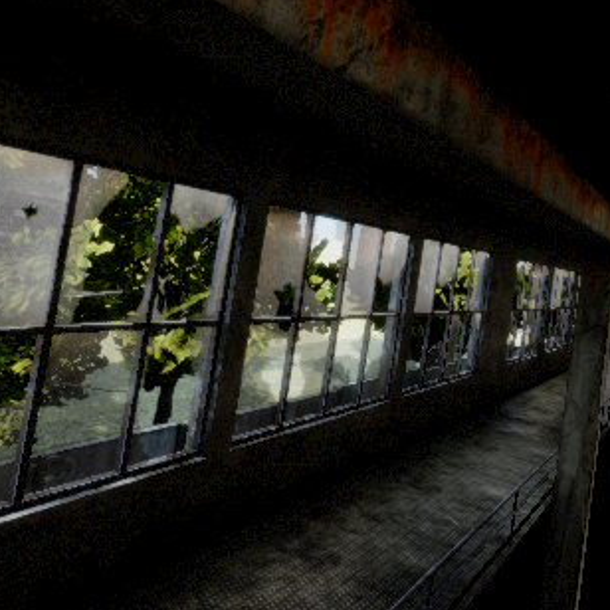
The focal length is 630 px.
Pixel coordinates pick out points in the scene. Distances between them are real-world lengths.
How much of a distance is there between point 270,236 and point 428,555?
52.7 feet

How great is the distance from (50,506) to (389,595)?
311 centimetres

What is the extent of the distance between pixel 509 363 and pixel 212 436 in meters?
10.7

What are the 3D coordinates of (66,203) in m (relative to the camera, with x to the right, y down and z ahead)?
(-1.73, -0.80, 4.98)

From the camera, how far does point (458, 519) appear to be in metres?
8.21

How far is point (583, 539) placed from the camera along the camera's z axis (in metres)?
8.94

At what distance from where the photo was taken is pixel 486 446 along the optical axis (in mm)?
11518

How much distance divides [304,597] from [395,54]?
5.22 m

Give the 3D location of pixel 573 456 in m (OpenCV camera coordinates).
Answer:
(3.85, 2.12, 8.90)

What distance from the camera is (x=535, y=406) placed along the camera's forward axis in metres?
15.3

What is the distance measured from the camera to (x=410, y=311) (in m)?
10.1

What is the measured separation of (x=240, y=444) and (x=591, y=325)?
16.7 ft

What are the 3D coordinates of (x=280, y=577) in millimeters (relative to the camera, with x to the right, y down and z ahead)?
(-155, 2505, 6515)

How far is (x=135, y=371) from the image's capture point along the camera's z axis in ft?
19.3

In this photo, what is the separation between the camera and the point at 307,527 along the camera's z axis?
762 centimetres

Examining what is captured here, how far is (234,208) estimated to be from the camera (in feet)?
21.3

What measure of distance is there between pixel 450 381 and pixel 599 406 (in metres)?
3.72

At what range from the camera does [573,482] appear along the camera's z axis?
29.2ft
